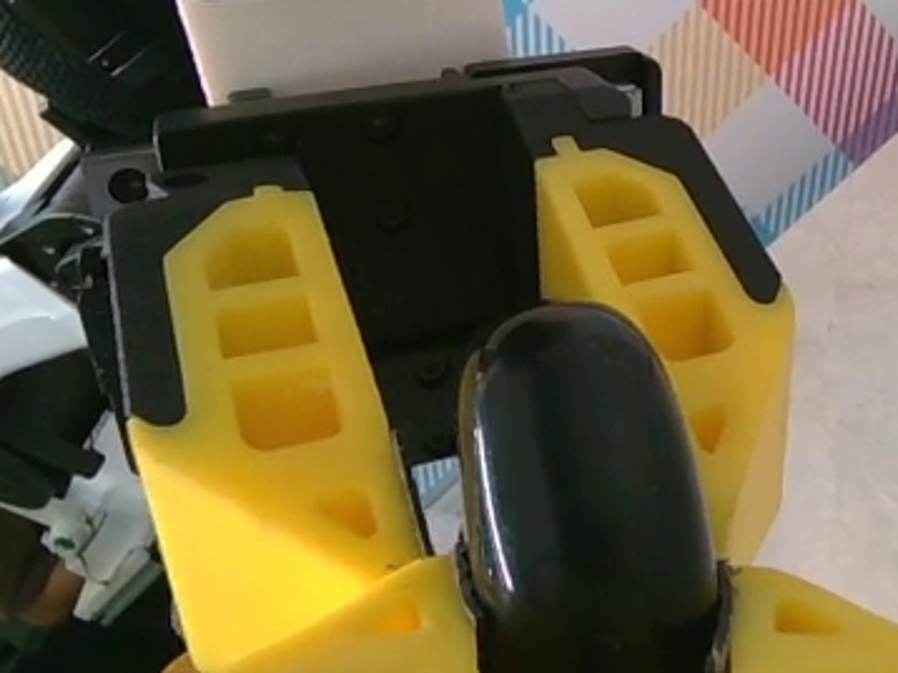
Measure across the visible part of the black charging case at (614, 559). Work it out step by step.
Physical span ≈ 2.0 cm
Edge pixels: (468, 581), (714, 545)
Apparent span = √((714 - 468)² + (581 - 545)²) = 249 px
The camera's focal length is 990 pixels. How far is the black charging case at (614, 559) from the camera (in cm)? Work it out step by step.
Depth = focal length · physical span / apparent span = 990 · 2.0 / 249 = 8.0 cm
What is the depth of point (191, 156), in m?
0.142
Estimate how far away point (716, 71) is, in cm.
75.3
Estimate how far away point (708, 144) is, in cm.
78.4
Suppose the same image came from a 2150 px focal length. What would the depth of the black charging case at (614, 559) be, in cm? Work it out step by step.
Depth = focal length · physical span / apparent span = 2150 · 2.0 / 249 = 17.3 cm
